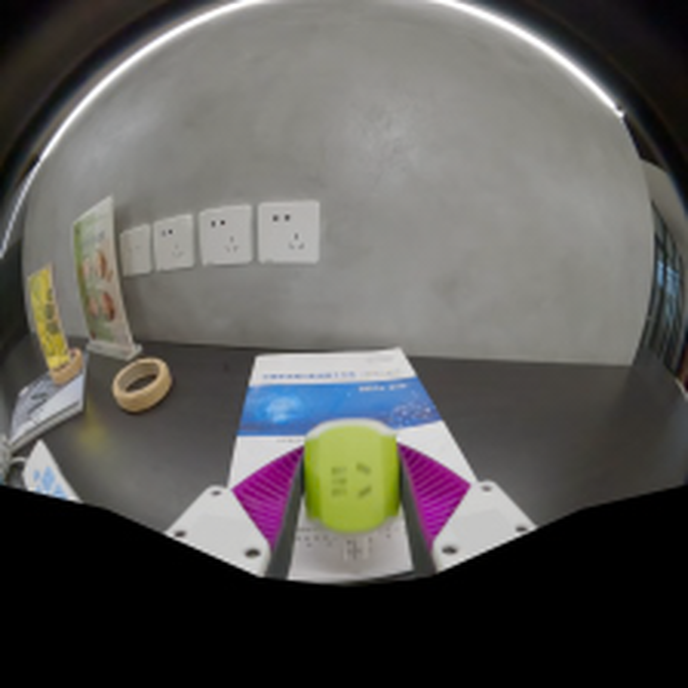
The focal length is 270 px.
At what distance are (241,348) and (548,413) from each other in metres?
0.50

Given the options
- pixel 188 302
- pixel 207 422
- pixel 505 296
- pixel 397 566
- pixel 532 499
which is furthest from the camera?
pixel 188 302

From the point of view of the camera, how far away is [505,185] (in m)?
0.29

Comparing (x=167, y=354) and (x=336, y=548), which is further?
(x=167, y=354)

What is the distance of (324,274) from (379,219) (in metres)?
0.11

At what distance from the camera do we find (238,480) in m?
0.20

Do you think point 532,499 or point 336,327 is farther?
point 336,327

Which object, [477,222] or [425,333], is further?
[425,333]

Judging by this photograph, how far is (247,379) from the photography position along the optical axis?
0.36 meters

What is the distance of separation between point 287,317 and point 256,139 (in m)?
0.28

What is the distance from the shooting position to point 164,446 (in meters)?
0.23

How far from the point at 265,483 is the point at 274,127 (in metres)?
0.41

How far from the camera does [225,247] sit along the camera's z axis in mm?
357

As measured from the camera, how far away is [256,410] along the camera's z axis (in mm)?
277

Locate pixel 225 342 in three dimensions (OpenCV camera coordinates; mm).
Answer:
(-205, -1, 434)

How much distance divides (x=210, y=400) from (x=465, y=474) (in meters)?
0.31

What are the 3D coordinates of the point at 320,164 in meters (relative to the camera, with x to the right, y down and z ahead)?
(-0.032, -0.241, 0.303)

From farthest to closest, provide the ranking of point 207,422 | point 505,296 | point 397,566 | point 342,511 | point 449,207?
point 505,296
point 449,207
point 207,422
point 397,566
point 342,511

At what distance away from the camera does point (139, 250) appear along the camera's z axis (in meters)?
0.35

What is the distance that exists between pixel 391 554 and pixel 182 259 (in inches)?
18.44

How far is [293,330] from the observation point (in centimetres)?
41.7

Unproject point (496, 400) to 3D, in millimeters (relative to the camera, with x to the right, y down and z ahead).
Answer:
(213, 81, 328)

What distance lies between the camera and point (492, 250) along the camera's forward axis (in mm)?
342
